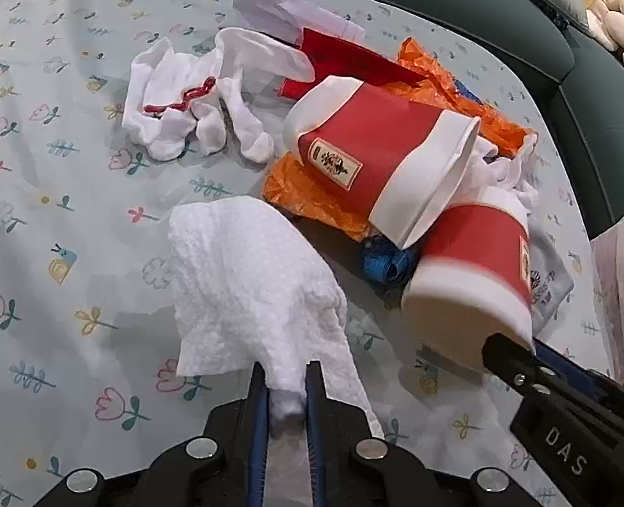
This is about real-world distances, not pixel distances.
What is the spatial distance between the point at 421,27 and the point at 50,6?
0.395 metres

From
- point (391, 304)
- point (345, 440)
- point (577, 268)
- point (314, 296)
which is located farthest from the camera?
point (577, 268)

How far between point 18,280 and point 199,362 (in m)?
0.116

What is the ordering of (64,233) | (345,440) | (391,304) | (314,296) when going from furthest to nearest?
(391,304) > (64,233) > (314,296) > (345,440)

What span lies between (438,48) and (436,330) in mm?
336

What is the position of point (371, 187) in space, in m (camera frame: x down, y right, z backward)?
(-0.029, 0.026, -0.171)

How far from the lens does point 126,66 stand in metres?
0.239

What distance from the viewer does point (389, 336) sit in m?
0.200

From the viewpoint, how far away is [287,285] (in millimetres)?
121

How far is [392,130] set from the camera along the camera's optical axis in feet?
0.602

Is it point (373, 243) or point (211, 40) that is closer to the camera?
point (373, 243)

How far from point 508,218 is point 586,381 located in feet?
0.298

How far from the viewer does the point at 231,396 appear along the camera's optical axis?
0.164 metres

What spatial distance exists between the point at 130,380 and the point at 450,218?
0.562 ft

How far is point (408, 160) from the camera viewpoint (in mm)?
168

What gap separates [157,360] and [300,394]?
0.084 meters

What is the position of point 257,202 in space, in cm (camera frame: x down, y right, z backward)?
(-1.9, -2.0, -14.3)

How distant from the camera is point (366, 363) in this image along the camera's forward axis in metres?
0.189

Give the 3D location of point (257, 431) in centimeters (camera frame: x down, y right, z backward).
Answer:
(4.0, -1.2, -8.3)

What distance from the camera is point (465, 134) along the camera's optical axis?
0.563 feet

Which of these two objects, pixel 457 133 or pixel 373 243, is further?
pixel 373 243

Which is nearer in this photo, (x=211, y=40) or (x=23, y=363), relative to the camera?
(x=23, y=363)

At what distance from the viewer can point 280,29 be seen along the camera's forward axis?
26.9cm
